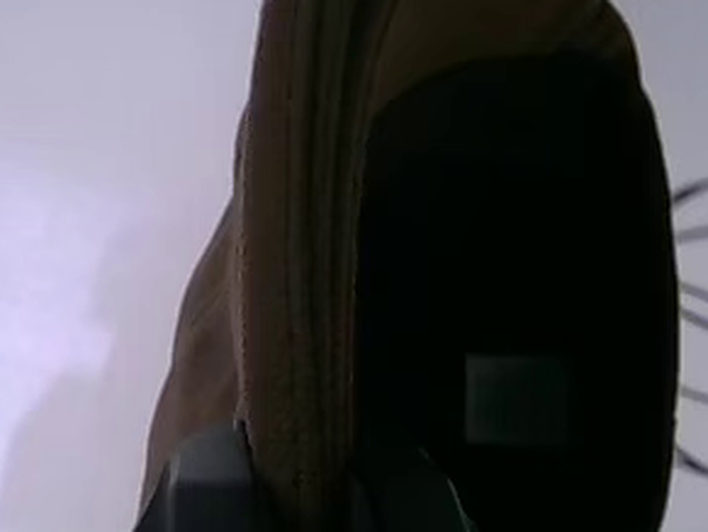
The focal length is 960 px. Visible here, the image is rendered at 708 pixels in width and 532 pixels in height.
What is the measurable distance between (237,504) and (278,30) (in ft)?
0.130

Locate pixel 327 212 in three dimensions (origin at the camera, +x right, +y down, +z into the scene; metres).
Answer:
(-0.002, -0.004, 0.081)

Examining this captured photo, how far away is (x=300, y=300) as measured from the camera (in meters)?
0.079

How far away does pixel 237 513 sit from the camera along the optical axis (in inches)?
2.82

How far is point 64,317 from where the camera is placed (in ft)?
1.721

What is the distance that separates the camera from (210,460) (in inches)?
3.06

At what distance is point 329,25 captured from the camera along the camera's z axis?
8.4cm

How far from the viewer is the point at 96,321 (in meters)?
0.527

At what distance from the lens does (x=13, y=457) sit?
19.62 inches

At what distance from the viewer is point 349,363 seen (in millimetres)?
82

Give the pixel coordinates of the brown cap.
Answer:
[465,78]

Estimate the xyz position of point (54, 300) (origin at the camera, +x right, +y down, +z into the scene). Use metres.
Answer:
(-0.168, 0.019, 0.526)
